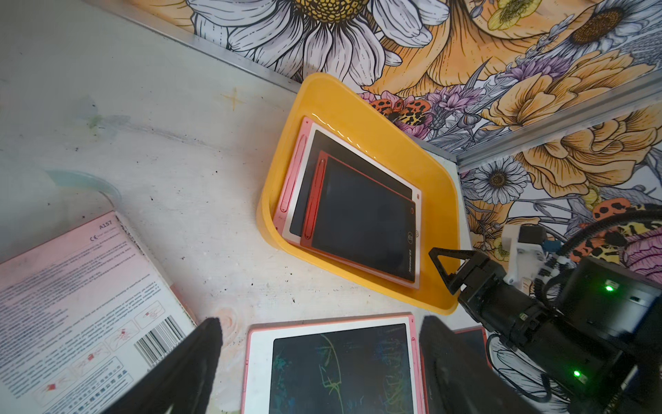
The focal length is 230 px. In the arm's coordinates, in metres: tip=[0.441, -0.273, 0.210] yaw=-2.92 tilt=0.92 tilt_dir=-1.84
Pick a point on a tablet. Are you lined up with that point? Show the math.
Tablet: pixel (343, 365)
Going straight down, the gripper lands at: (228, 299)
Gap right in the picture ~ 0.155 m
Gap up in the picture ~ -0.083 m
Picture right, in the arm's axes = (cos(yaw), sin(yaw)) = (cos(-2.92), sin(-2.92)) = (-0.976, -0.220)
Picture up, in the arm's axes = (-sin(yaw), cos(yaw)) = (0.220, -0.976)
Move = gap right * picture right + gap up * picture up = 0.155 * (-0.976, -0.220) + (-0.083) * (0.220, -0.976) = (-0.170, 0.047) m
Target = tip + move = (0.441, -0.273) + (-0.170, 0.047) = (0.271, -0.226) m
Distance to move = sqrt((-0.170)**2 + 0.047**2) = 0.176 m
Lined up (within 0.02 m)? 0.176 >= 0.02, so no
